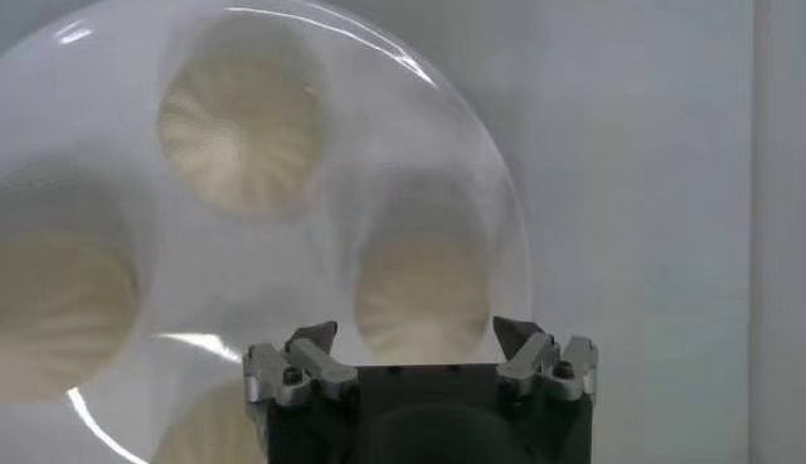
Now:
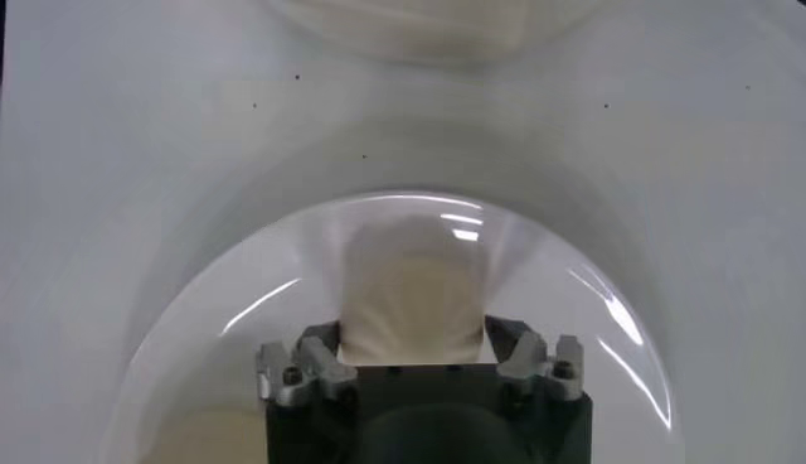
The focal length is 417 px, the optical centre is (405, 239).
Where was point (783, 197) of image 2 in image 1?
[616, 25]
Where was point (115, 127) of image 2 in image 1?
out of view
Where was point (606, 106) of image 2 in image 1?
out of view
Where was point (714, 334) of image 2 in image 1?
[563, 154]
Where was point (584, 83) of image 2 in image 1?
out of view
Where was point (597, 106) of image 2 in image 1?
out of view
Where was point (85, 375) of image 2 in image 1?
out of view
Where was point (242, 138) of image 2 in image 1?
out of view
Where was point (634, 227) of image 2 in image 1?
[480, 50]
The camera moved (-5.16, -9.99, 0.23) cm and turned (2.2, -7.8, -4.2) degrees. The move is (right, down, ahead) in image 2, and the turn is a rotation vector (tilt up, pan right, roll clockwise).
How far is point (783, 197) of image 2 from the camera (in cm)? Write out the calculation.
In image 1: (616, 25)
Lens distortion: small
Corrected for the turn = (616, 25) rotated by (-2.2, 7.8, 4.2) degrees = (704, 47)
Shift in y = 47 - 197 = -150 px
Pixels from centre = 47 - 239 = -192 px
Depth = (focal length * move down - pixels from centre * move ahead) / shift = (417 * (-9.99) - (-192) * 0.23) / (-150) = (-4165.83 - (-44.16)) / (-150) = -4121.67 / (-150) = 27.5 cm
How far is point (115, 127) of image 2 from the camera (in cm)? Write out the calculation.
In image 1: out of view, so can't triangulate
Depth ~ 23.8 cm
